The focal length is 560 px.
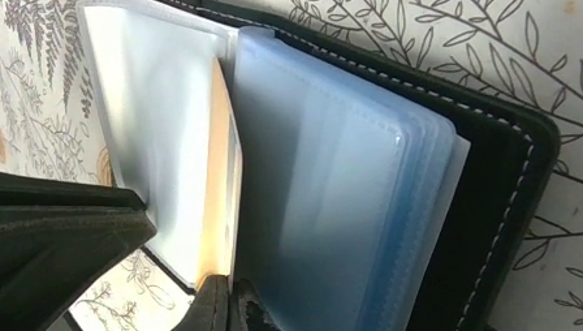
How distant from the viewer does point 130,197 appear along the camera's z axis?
0.199 m

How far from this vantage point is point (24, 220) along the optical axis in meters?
0.169

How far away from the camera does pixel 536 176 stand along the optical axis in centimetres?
9.5

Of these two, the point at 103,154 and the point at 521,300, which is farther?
the point at 103,154

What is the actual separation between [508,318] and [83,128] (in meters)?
0.196

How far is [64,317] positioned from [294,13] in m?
0.263

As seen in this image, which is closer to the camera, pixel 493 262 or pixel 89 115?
pixel 493 262

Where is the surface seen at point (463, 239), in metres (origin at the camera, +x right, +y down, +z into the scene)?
(0.031, 0.013, 0.104)

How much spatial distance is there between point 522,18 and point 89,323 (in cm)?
26.9

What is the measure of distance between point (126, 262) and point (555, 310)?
7.19 inches

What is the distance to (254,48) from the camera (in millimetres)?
132

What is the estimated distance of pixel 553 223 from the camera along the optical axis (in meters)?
0.103

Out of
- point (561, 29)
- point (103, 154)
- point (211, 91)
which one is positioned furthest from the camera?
point (103, 154)

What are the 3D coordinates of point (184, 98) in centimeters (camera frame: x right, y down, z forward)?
(-3.1, -1.9, 16.1)

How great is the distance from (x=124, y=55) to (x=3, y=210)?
0.062 m

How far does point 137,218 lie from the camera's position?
19.3cm

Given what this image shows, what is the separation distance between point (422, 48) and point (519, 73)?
0.81 inches

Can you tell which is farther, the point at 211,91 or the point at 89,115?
the point at 89,115

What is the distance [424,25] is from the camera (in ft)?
0.379

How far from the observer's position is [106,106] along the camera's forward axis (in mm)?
193

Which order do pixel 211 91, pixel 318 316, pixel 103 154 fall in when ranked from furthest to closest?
1. pixel 103 154
2. pixel 211 91
3. pixel 318 316

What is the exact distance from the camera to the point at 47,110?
0.277 metres

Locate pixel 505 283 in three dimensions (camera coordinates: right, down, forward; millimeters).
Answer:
(41, 23, 112)
